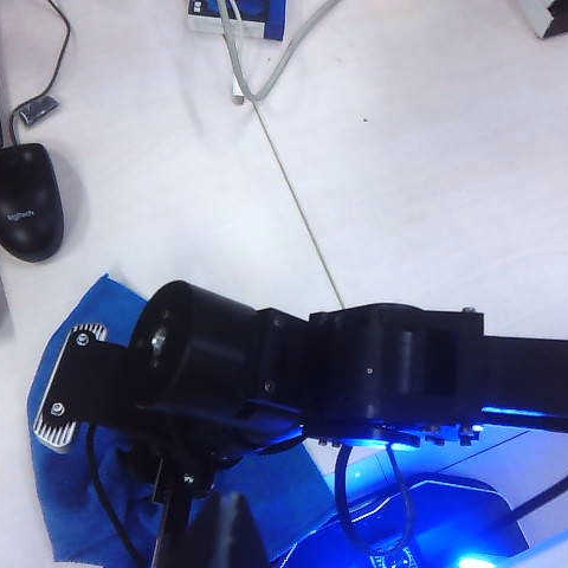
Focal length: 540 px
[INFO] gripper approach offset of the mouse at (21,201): 36 cm
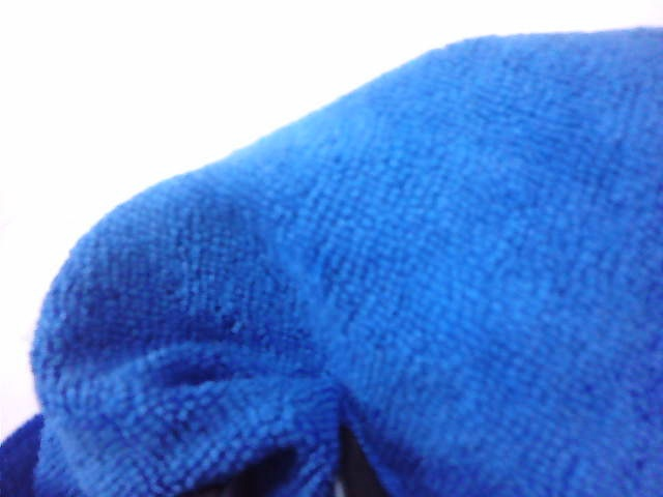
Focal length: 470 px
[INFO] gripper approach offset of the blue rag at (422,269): 2 cm
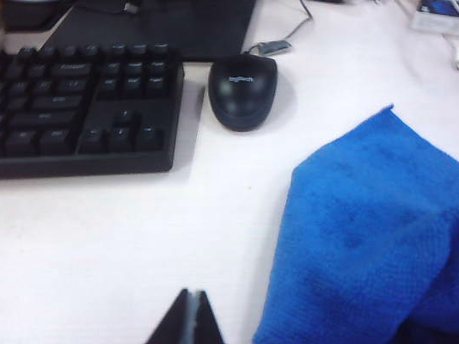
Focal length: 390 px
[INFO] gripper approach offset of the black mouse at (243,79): 24 cm
